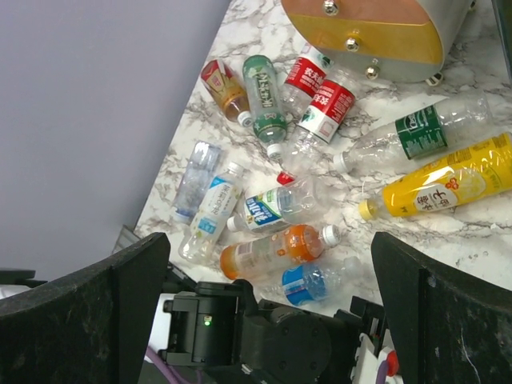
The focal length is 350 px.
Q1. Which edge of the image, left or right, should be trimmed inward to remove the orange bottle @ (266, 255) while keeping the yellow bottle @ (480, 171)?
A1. left

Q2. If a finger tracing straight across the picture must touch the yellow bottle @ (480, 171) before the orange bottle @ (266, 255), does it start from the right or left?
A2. right

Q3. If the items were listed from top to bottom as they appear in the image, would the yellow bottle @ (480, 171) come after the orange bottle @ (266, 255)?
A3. no

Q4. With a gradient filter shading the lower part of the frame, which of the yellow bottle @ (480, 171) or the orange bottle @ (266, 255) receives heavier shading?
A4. the orange bottle

